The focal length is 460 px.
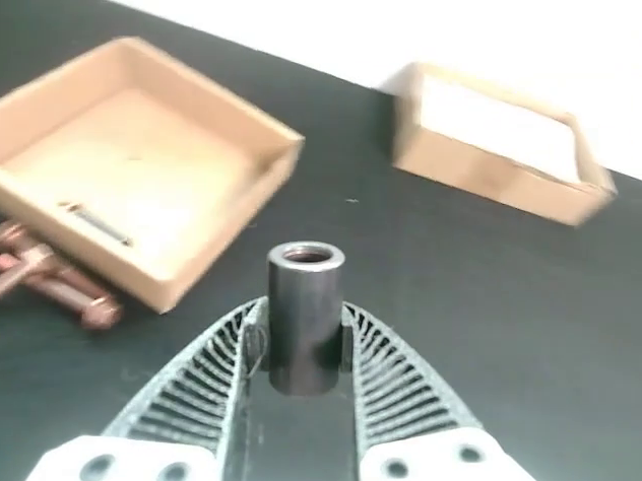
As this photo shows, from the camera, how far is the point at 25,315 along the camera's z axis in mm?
266

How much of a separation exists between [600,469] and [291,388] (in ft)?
0.96

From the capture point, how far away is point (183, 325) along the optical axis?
28.8 centimetres

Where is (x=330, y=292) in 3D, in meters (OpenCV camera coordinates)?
(0.002, 0.013, 0.117)

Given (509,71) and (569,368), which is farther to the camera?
(509,71)

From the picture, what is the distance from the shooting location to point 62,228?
0.27 metres

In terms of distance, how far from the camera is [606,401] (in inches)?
13.70

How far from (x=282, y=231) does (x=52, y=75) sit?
0.643 feet

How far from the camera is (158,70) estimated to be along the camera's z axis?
366 mm

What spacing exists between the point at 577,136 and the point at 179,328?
1.415 ft

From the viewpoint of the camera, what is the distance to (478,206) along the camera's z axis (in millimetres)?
443

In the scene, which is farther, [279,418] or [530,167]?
[530,167]

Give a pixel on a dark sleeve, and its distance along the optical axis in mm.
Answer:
(305,332), 118 mm

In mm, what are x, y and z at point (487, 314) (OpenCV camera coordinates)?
(131, 58, 366)

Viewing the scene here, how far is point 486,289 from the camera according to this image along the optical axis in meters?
0.38

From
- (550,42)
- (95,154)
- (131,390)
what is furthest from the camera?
(550,42)

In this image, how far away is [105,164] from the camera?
342 mm

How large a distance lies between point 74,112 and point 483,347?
35.6 cm
